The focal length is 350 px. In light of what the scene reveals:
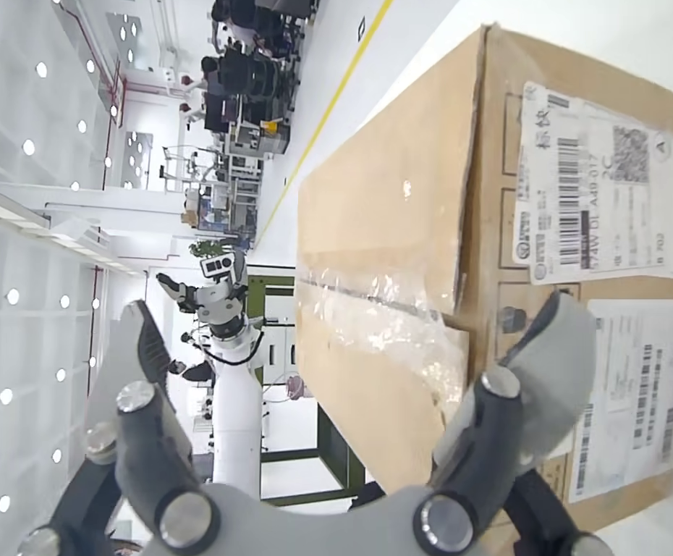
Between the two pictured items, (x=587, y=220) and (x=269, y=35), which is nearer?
(x=587, y=220)

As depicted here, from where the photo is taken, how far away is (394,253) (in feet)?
0.662

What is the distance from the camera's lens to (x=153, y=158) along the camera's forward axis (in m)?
6.138

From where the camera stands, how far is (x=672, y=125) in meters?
0.177

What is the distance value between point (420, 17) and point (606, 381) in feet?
6.658

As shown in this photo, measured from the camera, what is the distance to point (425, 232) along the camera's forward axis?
0.171m

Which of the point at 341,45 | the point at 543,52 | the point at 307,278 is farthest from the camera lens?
the point at 341,45

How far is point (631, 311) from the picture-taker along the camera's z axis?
6.71 inches

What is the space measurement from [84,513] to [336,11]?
3671mm

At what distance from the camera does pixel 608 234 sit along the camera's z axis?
6.43 inches

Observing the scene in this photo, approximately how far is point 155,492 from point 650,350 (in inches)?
9.19

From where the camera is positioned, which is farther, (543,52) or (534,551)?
(543,52)

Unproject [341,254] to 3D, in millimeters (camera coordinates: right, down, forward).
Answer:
(2, -21, 287)

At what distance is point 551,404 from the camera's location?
0.078m

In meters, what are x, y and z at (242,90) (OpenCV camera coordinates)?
(-1.131, -2.218, 3.982)

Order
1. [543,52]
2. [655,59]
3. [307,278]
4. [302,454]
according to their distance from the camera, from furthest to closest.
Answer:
[302,454], [307,278], [655,59], [543,52]

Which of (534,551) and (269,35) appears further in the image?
(269,35)

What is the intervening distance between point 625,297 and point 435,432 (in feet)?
0.387

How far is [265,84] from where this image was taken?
13.153ft

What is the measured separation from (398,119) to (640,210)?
0.449 feet

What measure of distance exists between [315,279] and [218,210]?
578.9 cm

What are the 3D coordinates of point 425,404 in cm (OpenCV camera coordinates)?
(4.3, 6.3, 17.3)

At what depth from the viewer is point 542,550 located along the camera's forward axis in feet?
0.218
